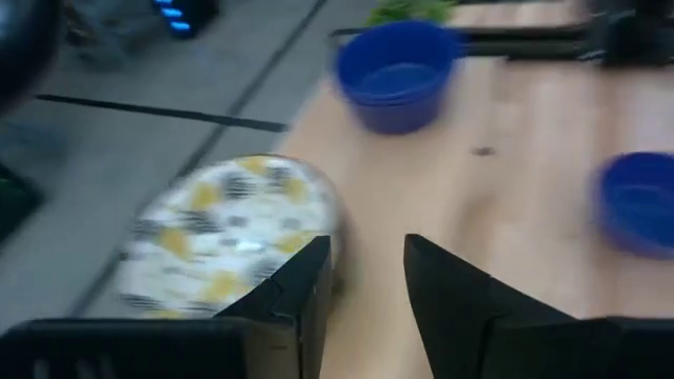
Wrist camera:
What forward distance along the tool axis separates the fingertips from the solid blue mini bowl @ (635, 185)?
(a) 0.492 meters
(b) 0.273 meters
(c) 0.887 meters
b
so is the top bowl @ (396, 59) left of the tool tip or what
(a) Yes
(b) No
b
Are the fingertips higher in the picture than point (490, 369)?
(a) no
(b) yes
b
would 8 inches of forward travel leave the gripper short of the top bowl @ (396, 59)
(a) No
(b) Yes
b
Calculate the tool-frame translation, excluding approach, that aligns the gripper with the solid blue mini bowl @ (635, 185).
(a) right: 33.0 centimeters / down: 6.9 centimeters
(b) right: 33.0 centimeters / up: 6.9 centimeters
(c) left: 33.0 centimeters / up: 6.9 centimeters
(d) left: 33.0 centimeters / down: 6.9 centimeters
a
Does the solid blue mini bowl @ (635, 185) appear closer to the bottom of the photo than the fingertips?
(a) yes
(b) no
b
